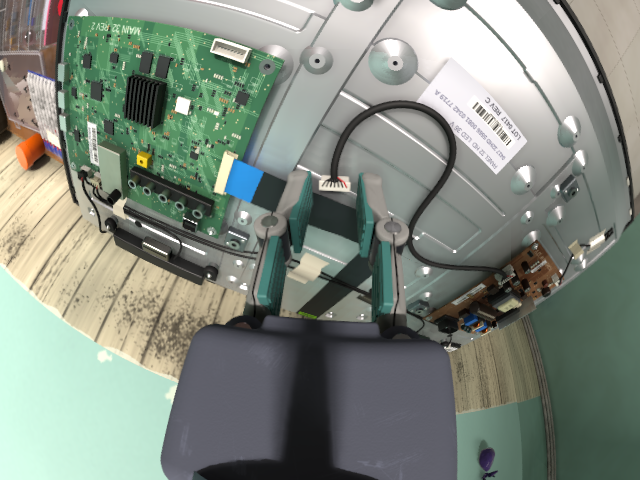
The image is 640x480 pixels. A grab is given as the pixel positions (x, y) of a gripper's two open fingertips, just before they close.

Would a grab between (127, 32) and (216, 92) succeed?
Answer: No

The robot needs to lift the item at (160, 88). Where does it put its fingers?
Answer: [[121, 91], [175, 110]]

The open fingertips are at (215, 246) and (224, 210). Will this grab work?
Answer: No

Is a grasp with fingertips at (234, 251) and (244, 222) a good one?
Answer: Yes

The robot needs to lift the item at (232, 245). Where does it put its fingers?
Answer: [[231, 257], [244, 212]]

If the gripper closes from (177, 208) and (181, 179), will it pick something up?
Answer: Yes

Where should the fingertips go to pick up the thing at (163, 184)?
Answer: [[169, 207], [171, 172]]

